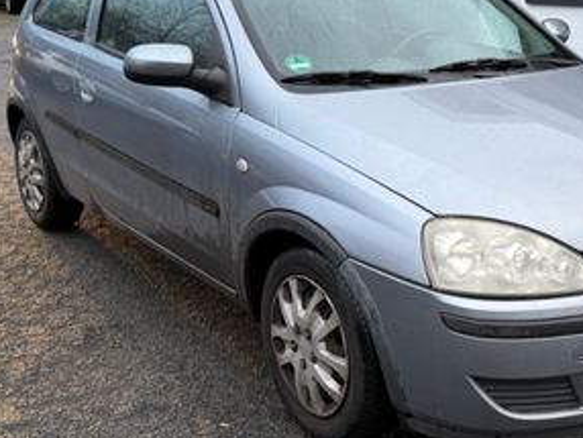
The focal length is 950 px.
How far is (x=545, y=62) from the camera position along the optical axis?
3765 mm

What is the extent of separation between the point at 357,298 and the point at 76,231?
3.08 m

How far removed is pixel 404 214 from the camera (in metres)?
2.60

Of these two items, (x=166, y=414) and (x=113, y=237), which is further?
(x=113, y=237)

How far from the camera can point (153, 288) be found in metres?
4.57

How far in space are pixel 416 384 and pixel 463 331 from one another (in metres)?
0.25

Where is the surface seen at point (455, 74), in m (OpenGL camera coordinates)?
(0.61, 0.53, -3.47)

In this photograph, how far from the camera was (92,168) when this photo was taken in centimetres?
447

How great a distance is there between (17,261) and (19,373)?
1.38m

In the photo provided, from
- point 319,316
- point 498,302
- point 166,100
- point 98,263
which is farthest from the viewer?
point 98,263

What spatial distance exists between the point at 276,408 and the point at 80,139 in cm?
180

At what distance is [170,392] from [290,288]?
761mm

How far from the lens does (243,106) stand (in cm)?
327

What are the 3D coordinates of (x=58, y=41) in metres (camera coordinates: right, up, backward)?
(-1.15, 0.89, -4.83)

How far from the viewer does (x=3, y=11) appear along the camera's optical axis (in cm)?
2575

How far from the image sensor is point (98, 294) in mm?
4535

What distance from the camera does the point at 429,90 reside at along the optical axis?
3.26 metres

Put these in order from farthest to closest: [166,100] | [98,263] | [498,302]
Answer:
1. [98,263]
2. [166,100]
3. [498,302]

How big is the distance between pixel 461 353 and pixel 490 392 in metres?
0.14

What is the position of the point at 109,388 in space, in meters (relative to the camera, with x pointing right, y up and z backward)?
(-0.66, -0.62, -3.63)

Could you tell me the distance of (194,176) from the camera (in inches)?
139

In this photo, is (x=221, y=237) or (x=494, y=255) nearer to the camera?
(x=494, y=255)

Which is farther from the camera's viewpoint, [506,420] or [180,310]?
[180,310]
